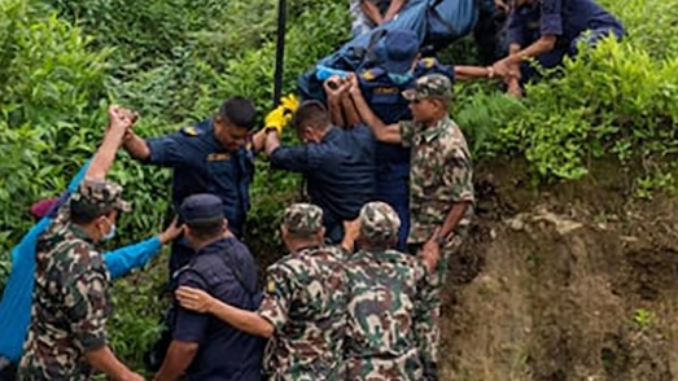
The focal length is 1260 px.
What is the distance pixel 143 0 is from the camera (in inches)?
487

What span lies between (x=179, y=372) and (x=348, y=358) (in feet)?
2.88

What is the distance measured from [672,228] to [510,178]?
3.69 feet

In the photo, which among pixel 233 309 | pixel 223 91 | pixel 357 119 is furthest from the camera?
pixel 223 91

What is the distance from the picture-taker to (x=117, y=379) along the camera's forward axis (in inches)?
252

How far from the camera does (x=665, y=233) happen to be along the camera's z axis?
758cm

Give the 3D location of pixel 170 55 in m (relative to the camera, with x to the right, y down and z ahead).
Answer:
(-1.51, -1.22, 11.48)

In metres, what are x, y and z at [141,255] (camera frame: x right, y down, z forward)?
(-1.03, 0.34, 6.71)

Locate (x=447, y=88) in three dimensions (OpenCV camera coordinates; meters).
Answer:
(0.64, -0.60, 7.36)

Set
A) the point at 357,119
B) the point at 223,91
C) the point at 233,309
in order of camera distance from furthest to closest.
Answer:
the point at 223,91
the point at 357,119
the point at 233,309

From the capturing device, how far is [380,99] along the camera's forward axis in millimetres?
7845

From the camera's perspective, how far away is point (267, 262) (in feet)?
27.7

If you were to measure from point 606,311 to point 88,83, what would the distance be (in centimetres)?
396

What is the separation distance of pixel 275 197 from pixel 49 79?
5.50 ft

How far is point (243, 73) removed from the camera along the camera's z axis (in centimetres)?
954

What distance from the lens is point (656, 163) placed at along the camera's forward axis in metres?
7.73

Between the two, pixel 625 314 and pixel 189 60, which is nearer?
pixel 625 314

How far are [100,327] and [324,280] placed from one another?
114 centimetres

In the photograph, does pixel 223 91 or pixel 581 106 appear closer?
pixel 581 106

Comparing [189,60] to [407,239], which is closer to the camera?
[407,239]

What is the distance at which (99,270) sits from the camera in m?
6.24

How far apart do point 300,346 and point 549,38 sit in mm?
3026

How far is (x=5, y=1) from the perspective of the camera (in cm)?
807
